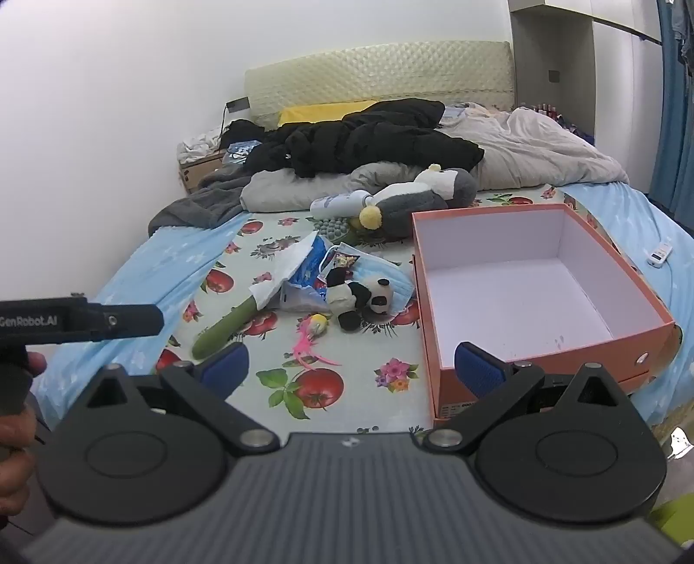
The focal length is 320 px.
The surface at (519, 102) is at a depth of 1802 millimetres.
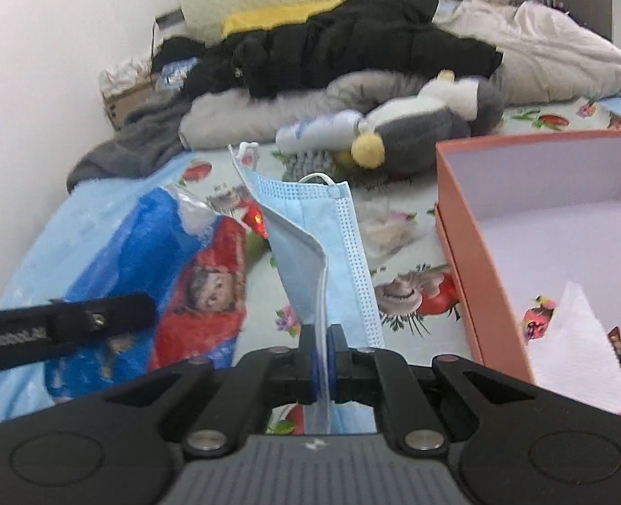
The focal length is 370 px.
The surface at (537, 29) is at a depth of 889 millimetres.
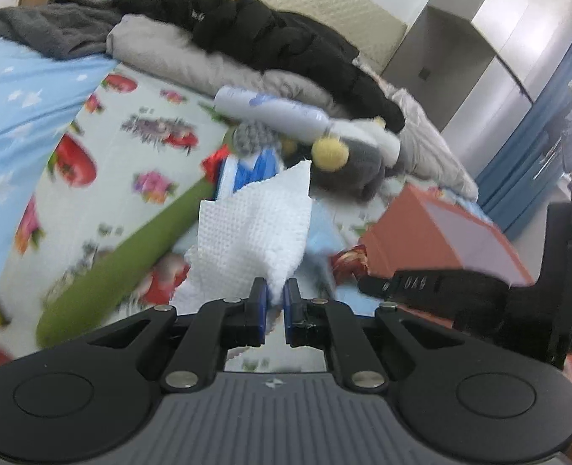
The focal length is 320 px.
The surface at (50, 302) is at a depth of 176 millimetres.
